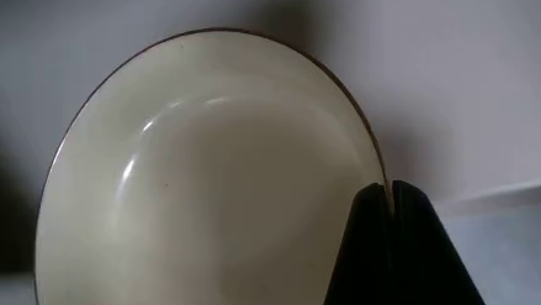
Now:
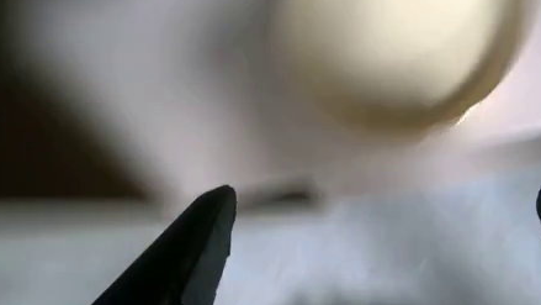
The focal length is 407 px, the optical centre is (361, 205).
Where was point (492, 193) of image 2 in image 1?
[465, 236]
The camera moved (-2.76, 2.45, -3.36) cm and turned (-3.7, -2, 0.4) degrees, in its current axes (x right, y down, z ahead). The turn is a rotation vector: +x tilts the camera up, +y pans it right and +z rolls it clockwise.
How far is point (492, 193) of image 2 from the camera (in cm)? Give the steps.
In image 1: (465, 236)
Lens distortion: small
Without the rotation = (465, 236) rotated by (3.7, 2, -0.4) degrees = (480, 209)
Disparity in y = 209 - 193 = 16 px
Pixels from centre = 209 - 205 = 4 px
Depth = (focal length * move down - pixels from centre * move ahead) / disparity = (407 * 2.45 - 4 * (-3.36)) / 16 = (997.15 - (-13.44)) / 16 = 1010.59 / 16 = 63.2 cm
